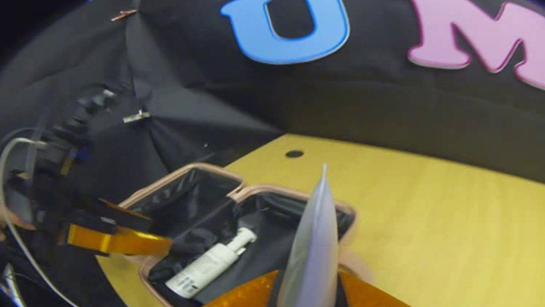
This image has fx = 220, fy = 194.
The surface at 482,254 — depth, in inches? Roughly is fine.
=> ~8 in
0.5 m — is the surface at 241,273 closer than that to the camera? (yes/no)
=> yes
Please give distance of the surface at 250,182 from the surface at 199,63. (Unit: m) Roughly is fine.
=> ~0.43 m
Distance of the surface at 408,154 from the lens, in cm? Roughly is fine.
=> ~49 cm
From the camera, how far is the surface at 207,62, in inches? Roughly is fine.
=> ~22 in
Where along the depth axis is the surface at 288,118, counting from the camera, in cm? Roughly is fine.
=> ~68 cm
